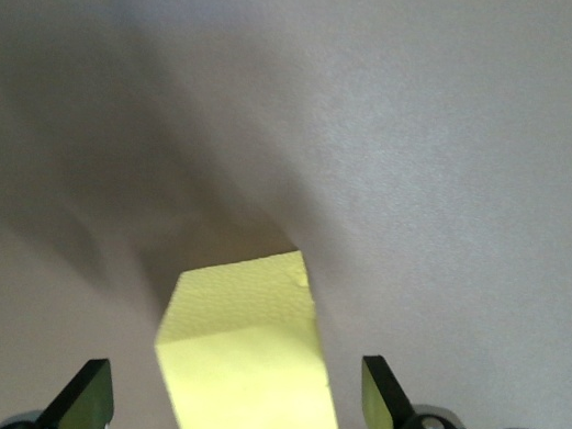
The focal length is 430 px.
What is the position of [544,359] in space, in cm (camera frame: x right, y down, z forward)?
(13.4, 7.5, 22.6)

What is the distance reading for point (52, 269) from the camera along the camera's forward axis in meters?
0.200

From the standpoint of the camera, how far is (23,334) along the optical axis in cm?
20.9

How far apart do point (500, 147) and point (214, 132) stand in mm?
128

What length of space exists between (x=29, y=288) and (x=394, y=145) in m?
0.187

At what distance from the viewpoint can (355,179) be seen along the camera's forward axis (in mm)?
195

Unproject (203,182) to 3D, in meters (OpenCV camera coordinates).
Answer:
(-0.038, -0.015, 0.192)

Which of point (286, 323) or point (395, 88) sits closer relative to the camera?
point (286, 323)

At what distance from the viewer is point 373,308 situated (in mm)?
214

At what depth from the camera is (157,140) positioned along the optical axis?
7.30 inches

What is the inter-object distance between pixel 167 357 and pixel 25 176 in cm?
10.9

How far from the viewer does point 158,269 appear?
20.3cm

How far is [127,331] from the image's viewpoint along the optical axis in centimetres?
21.2

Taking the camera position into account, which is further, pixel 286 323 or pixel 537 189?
pixel 537 189

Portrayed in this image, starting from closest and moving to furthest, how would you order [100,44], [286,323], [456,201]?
[286,323]
[100,44]
[456,201]

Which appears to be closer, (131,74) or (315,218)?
(131,74)

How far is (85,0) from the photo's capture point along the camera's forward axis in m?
0.168

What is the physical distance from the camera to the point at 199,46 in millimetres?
175

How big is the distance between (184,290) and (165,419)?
0.094 meters

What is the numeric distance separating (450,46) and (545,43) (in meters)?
0.040

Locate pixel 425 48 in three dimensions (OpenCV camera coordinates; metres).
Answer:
(0.059, -0.070, 0.180)

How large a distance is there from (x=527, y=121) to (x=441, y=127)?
38 millimetres

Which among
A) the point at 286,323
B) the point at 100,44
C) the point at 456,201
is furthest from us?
the point at 456,201
